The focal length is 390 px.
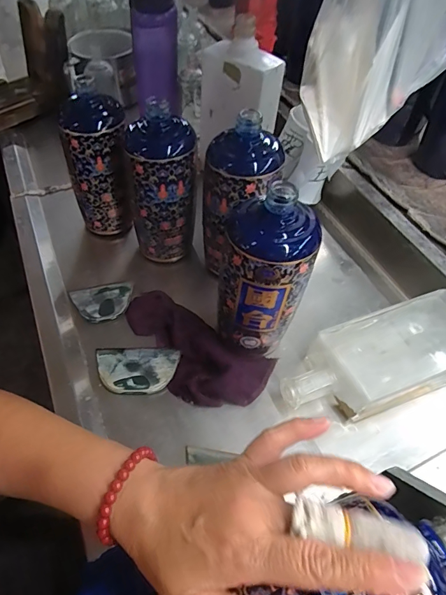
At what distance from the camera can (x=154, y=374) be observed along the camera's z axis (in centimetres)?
41.1

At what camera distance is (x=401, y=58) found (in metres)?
0.447

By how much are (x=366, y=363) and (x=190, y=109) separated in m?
0.571

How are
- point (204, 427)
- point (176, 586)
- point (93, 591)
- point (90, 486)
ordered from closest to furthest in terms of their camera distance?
point (176, 586) < point (90, 486) < point (93, 591) < point (204, 427)

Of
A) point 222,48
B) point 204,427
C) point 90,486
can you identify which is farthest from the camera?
point 222,48

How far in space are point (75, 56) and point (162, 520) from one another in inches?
31.68

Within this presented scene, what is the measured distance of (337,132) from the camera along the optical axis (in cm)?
42.8

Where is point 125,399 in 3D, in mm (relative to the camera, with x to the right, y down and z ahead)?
(-107, 112, 401)

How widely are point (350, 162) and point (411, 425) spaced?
39.5 centimetres

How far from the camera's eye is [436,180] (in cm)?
64.6

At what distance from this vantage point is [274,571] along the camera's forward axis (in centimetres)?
17.8

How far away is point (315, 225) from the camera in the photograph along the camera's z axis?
0.354 metres

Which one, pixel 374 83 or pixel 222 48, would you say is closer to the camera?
pixel 374 83

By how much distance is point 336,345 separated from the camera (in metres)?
0.412

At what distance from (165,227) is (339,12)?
0.826 feet

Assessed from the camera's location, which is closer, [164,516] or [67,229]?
[164,516]

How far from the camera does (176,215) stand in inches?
18.93

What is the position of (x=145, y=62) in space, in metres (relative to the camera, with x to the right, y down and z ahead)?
(-0.143, -0.401, 0.728)

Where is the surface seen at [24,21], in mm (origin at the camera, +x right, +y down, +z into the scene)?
(-386, -518, 773)

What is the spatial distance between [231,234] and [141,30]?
19.54 inches

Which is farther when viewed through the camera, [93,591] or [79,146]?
[79,146]

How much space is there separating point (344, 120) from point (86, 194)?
12.17 inches

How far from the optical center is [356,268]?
582mm
